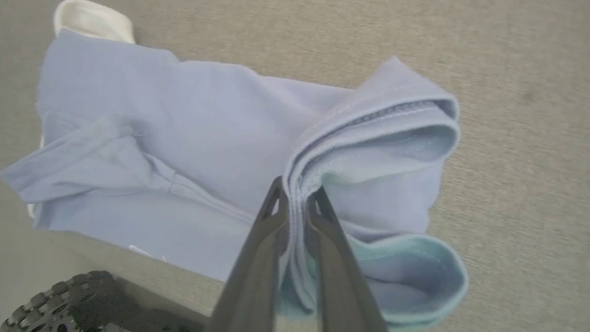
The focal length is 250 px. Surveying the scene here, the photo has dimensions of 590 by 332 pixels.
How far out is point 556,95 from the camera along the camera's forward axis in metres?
0.173

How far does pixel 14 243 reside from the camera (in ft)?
0.817

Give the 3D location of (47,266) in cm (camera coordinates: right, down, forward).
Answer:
(-25.4, 10.4, 23.8)

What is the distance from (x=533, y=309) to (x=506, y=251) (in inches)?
1.59

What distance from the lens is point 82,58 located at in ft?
0.637

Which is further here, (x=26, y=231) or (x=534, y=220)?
(x=26, y=231)

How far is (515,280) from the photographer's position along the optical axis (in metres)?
0.163

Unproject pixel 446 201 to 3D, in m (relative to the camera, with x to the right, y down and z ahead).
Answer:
(0.105, 0.024, 0.175)

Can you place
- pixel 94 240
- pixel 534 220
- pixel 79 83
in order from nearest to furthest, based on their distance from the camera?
1. pixel 534 220
2. pixel 79 83
3. pixel 94 240

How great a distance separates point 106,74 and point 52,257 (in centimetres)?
19.6

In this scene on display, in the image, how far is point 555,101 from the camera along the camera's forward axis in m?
0.172

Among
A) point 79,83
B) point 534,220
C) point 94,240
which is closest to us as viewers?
point 534,220

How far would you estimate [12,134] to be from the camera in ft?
0.812

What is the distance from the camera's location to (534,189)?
0.166m

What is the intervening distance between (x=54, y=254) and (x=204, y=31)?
0.269 meters

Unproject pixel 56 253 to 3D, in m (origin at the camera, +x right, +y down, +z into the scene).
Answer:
(-0.241, 0.089, 0.236)

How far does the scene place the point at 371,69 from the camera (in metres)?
0.195

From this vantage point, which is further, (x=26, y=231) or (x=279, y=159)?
(x=26, y=231)

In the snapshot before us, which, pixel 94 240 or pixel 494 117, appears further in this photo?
pixel 94 240

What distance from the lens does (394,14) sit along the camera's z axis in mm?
201

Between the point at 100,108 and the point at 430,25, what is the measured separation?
275mm

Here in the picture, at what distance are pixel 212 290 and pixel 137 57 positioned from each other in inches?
8.08

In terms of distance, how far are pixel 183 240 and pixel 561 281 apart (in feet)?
0.856
